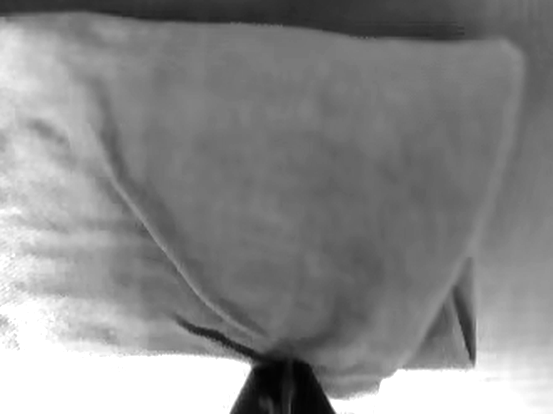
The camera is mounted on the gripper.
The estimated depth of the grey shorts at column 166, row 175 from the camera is 9.3 cm.
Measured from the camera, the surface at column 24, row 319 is 10.3 cm away.
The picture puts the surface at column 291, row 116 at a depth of 8.8 cm.
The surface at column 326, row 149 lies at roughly 8.8 cm from the camera.
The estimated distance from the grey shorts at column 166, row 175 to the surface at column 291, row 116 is 2.4 cm.
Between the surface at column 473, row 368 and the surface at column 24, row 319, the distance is 8.4 cm.
